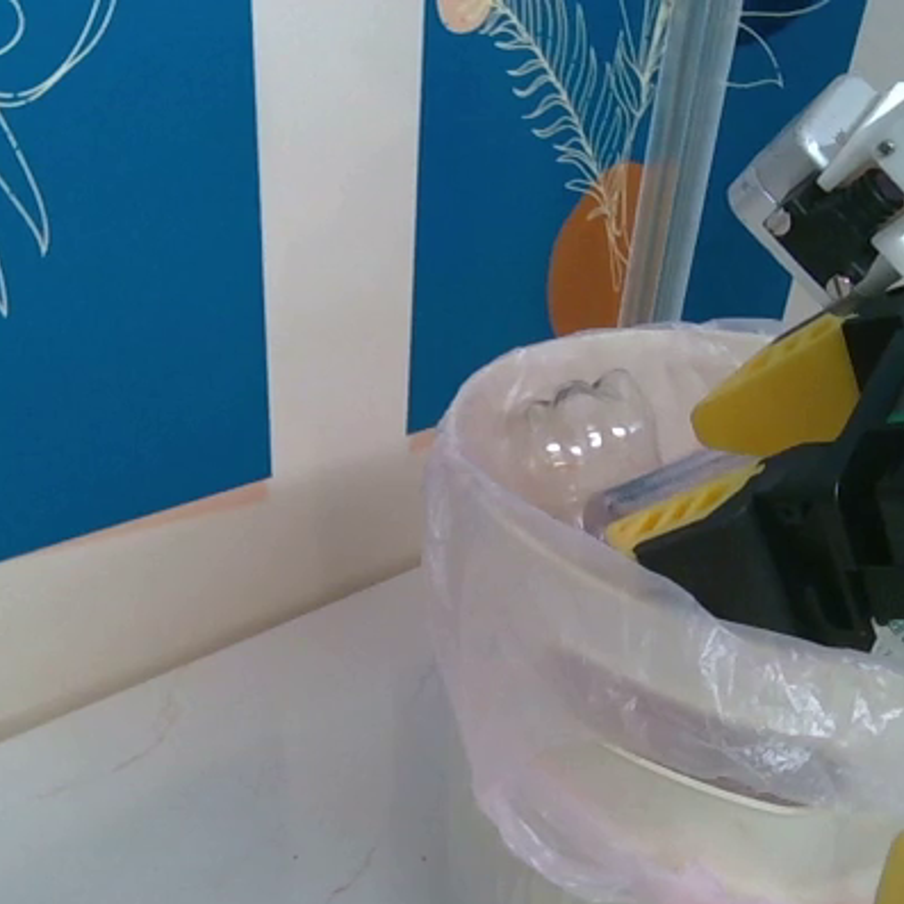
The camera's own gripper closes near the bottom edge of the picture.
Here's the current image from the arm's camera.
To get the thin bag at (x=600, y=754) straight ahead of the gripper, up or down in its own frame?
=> Move the gripper down.
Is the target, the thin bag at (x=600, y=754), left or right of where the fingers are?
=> Right, as far as I can tell.
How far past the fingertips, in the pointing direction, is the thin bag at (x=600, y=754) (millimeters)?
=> 131 mm ahead.
